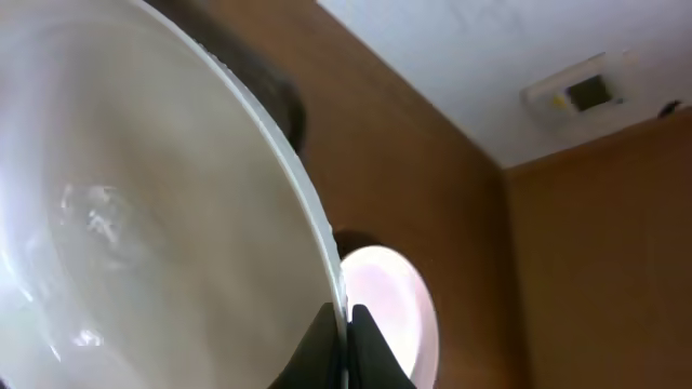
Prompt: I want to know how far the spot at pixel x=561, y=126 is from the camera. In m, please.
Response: 0.694

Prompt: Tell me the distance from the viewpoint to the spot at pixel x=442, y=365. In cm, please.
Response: 46.0

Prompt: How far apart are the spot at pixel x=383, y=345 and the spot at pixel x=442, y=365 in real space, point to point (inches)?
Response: 17.9

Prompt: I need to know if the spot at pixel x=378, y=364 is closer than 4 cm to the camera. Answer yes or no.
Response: No

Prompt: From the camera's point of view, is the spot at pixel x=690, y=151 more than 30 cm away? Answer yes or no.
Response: Yes

